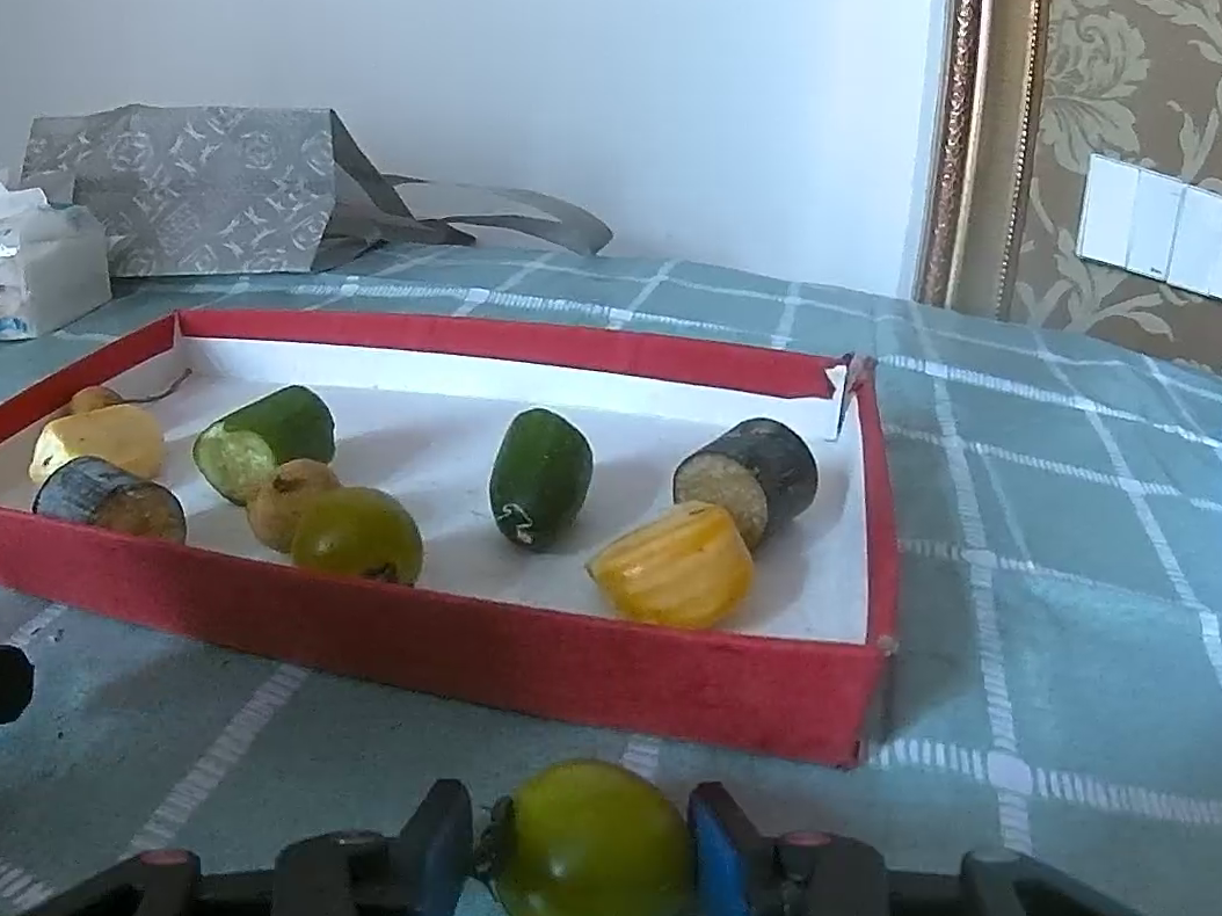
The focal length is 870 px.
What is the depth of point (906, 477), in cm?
32.5
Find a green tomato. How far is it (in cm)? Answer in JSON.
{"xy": [594, 871], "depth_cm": 12.1}
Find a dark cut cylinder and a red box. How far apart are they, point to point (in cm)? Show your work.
Dark cut cylinder: at (762, 469), depth ≈ 24.7 cm
Red box: at (800, 698), depth ≈ 18.0 cm
Gap across the image ≈ 5.9 cm
Depth gap = 24.7 - 18.0 = 6.7 cm
Distance = sqrt(gap across the image^2 + depth gap^2) = sqrt(5.9^2 + 6.7^2) = 8.9 cm
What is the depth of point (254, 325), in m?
0.370
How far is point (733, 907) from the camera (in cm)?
9.9
